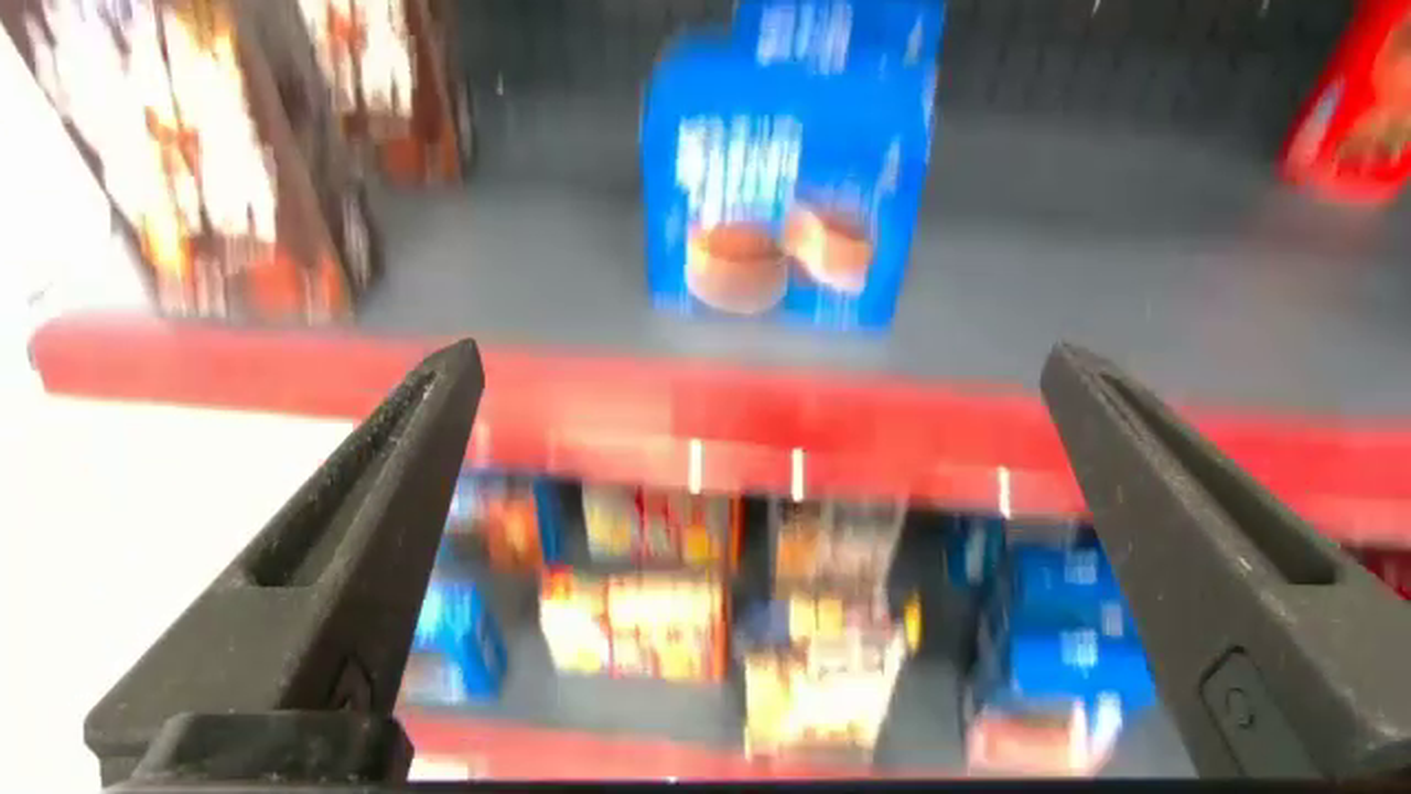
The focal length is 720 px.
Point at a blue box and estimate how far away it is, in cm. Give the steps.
Position in the image: (785, 164)
Edge pixels: (644, 168), (921, 196)
Size in pixels = √((921 − 644)² + (196 − 168)²) = 278 px
Real size ≈ 10.7 cm
Distance = focal length × real size / size in pixels = 720 × 10.7 / 278 = 27.7 cm
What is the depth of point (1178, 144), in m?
0.455
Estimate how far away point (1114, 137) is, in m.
0.459
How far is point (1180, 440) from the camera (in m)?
0.098
